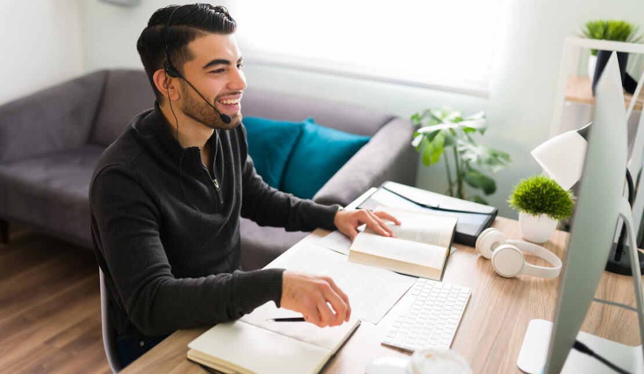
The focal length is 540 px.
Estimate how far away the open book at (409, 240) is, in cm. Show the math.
Edges: (357, 235), (449, 254)
True span parallel to the image plane ~ 23.1 cm
Span in the image = sqrt((449 - 357)**2 + (254 - 235)**2) = 94 px
Distance = focal length * true span / span in the image = 540 * 23.1 / 94 = 132.7 cm
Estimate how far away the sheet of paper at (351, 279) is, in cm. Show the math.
Edges: (274, 260), (397, 302)
True span parallel to the image plane ~ 29.5 cm
Span in the image = sqrt((397 - 274)**2 + (302 - 260)**2) = 130 px
Distance = focal length * true span / span in the image = 540 * 29.5 / 130 = 122.5 cm
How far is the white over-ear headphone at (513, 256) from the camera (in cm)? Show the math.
Edges: (475, 243), (558, 275)
True span parallel to the image plane ~ 20.9 cm
Span in the image = sqrt((558 - 475)**2 + (275 - 243)**2) = 89 px
Distance = focal length * true span / span in the image = 540 * 20.9 / 89 = 126.8 cm
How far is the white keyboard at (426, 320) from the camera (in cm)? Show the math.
Edges: (440, 281), (411, 352)
True span parallel to the image plane ~ 15.4 cm
Span in the image = sqrt((440 - 411)**2 + (352 - 281)**2) = 77 px
Distance = focal length * true span / span in the image = 540 * 15.4 / 77 = 108.0 cm
